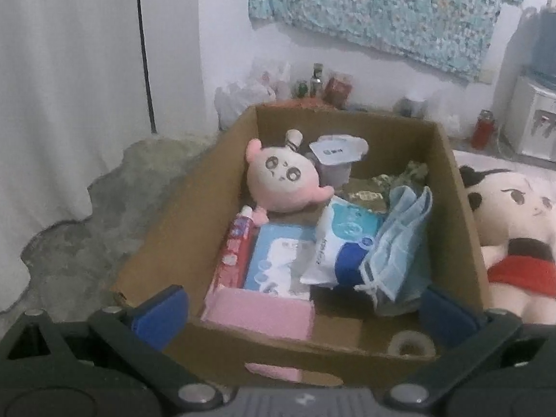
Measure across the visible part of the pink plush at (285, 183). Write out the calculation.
Physical span ≈ 9.4 cm
Endpoints: (272, 147), (295, 211)
Apparent span = √((295 - 272)² + (211 - 147)²) = 68 px
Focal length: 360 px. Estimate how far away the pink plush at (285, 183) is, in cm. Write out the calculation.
Distance from the camera = focal length × physical span / apparent span = 360 × 9.4 / 68 = 49.8 cm
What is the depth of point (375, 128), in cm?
53.1
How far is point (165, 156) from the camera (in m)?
1.384
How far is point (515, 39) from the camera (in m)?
1.443
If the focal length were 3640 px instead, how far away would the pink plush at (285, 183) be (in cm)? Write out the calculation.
Distance from the camera = focal length × physical span / apparent span = 3640 × 9.4 / 68 = 503.2 cm
